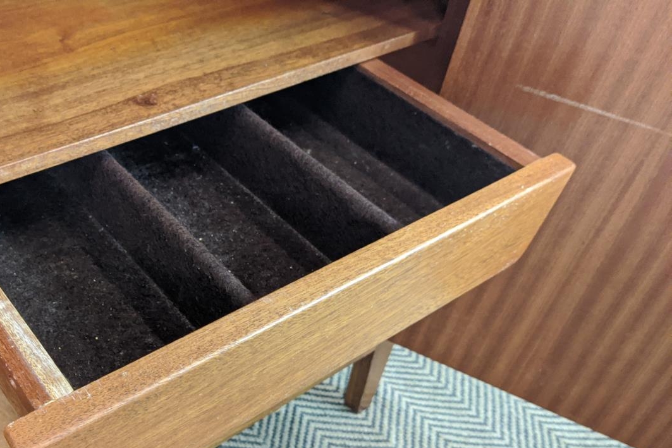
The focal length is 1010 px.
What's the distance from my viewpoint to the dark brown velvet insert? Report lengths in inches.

Maybe 32.1 in.

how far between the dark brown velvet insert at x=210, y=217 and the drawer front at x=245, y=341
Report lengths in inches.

Approximately 9.4 in.

